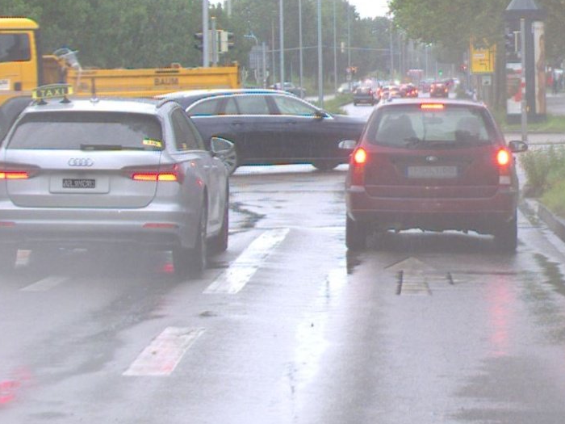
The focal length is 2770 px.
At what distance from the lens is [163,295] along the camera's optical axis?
22572 millimetres

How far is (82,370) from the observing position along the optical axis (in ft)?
73.8

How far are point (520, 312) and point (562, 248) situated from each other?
0.81m

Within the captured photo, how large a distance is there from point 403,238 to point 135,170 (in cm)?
520

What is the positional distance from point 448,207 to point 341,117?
1527mm

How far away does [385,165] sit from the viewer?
86.4 feet

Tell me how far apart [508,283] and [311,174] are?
7.22 feet

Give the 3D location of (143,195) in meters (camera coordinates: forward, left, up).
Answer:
(22.46, 1.12, 0.13)

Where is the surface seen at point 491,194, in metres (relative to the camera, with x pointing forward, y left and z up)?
(26.35, -1.99, 0.17)

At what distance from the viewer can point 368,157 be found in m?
26.9

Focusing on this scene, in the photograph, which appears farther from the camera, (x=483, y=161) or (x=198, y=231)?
(x=483, y=161)

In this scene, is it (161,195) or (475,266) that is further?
(475,266)

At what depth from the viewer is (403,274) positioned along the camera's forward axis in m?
27.0

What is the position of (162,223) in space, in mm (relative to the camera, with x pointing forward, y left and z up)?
(22232, 954, -90)

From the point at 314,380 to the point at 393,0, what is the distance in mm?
3759

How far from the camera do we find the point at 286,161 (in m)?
27.0

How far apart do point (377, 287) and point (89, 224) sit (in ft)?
17.0

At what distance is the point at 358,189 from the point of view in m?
26.9

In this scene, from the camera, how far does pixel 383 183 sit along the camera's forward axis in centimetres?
2639

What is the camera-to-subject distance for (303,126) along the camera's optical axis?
26905 mm
